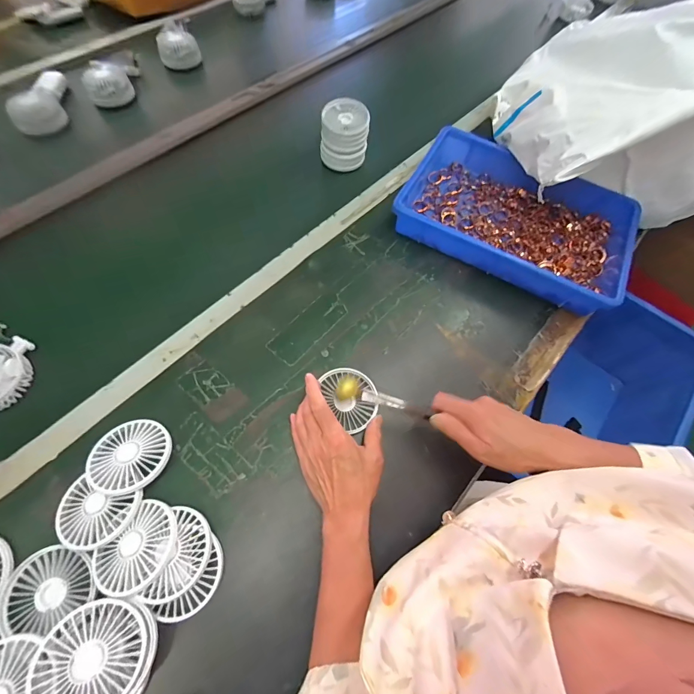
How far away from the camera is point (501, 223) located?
59.9 cm

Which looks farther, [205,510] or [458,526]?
[205,510]

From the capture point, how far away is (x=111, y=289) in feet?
2.463

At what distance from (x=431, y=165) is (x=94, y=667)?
790 millimetres

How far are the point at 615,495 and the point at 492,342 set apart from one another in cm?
29.3

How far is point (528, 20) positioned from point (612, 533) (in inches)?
57.49

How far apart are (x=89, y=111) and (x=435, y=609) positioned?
1025mm

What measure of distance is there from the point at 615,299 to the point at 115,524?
27.29 inches

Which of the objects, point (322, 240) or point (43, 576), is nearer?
point (43, 576)

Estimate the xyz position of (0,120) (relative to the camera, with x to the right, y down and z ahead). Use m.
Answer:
(-0.693, -0.453, 0.679)

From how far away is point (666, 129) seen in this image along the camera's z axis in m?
0.461

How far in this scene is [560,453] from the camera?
0.338 m

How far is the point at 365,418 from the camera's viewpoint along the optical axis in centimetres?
45.1

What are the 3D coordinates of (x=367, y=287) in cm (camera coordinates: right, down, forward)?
(3.2, -9.5, 54.1)

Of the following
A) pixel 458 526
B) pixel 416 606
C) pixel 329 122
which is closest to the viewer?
pixel 416 606

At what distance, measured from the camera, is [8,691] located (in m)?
0.291

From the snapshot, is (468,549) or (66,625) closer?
(468,549)

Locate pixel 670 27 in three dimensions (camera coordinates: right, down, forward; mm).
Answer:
(578, -570, 604)

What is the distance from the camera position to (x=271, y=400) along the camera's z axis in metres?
0.457

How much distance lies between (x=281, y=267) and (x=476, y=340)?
1.068 feet

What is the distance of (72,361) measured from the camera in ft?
2.297

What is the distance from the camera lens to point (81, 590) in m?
0.354

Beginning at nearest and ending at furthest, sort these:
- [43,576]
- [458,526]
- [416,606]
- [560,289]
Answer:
[416,606]
[458,526]
[43,576]
[560,289]
